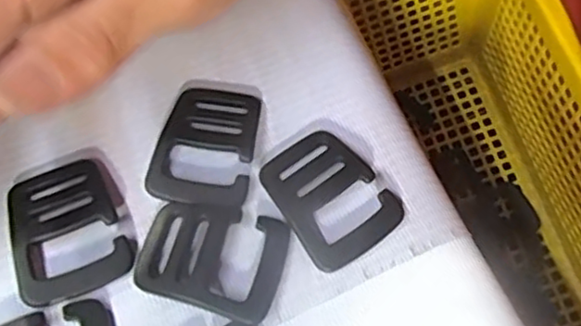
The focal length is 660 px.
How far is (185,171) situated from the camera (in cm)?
21.9

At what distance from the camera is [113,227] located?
209 millimetres

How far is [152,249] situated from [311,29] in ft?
0.329

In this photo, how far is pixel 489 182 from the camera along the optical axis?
1.290ft

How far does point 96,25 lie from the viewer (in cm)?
17.0

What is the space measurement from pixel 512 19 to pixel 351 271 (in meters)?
0.210

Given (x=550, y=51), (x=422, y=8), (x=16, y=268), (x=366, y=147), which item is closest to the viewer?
(x=16, y=268)

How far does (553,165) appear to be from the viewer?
1.136 ft

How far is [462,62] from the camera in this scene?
420 millimetres

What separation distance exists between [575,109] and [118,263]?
22.4cm

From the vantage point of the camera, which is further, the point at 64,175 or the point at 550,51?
the point at 550,51

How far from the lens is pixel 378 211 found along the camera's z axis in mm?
208

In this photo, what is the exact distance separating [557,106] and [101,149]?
22.3cm

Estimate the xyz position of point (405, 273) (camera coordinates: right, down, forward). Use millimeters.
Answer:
(35, 34, 202)

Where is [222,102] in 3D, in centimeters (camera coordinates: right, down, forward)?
(-2.3, -2.1, 22.9)

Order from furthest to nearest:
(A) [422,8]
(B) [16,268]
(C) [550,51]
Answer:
1. (A) [422,8]
2. (C) [550,51]
3. (B) [16,268]

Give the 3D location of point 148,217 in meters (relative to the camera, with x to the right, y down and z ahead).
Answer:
(-0.045, 0.017, 0.213)

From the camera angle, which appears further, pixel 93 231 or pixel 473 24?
pixel 473 24

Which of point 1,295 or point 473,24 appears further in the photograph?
point 473,24

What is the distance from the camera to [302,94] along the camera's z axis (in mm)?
232

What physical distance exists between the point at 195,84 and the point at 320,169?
5.6cm

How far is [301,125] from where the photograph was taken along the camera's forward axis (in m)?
0.226
